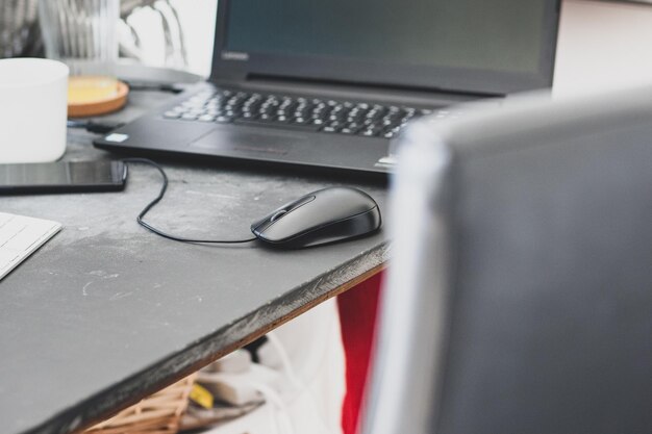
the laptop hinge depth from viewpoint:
124.9cm
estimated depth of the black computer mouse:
93.0cm
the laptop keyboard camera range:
117.1cm
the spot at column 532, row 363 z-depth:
67.3cm
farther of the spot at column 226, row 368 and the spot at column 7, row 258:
the spot at column 226, row 368
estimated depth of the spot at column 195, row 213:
100.0cm
